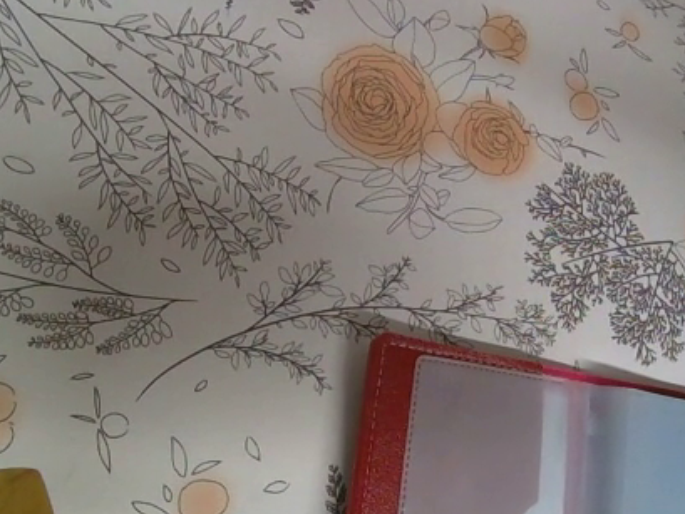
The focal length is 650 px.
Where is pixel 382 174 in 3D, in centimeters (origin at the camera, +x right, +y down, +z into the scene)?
(1.3, -2.6, 20.6)

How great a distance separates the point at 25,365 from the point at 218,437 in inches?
2.06

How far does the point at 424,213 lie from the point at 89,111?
103 mm

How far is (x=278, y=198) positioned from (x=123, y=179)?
0.144 feet

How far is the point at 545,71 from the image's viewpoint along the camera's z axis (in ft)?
0.764

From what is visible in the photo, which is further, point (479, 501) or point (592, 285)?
point (592, 285)

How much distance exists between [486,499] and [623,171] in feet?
0.417

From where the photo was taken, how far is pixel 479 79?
0.224m

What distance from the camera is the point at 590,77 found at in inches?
9.39

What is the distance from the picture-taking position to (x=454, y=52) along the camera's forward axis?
0.732ft

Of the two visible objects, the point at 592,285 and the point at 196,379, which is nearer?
the point at 196,379

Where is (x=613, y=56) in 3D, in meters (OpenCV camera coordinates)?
(0.103, -0.077, 0.244)

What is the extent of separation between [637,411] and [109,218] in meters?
0.170

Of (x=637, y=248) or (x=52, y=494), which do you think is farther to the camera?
(x=637, y=248)

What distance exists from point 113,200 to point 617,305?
16.7 centimetres

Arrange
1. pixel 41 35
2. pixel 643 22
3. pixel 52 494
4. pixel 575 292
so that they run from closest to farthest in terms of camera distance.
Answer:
pixel 52 494
pixel 41 35
pixel 575 292
pixel 643 22

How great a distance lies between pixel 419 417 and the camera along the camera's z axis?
0.184 m

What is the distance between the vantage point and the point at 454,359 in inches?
7.63

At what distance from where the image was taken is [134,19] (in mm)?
192

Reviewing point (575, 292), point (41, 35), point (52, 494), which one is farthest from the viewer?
point (575, 292)

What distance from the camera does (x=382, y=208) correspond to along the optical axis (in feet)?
0.668

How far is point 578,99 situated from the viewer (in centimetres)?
23.5

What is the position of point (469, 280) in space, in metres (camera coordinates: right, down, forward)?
(0.041, 0.007, 0.208)
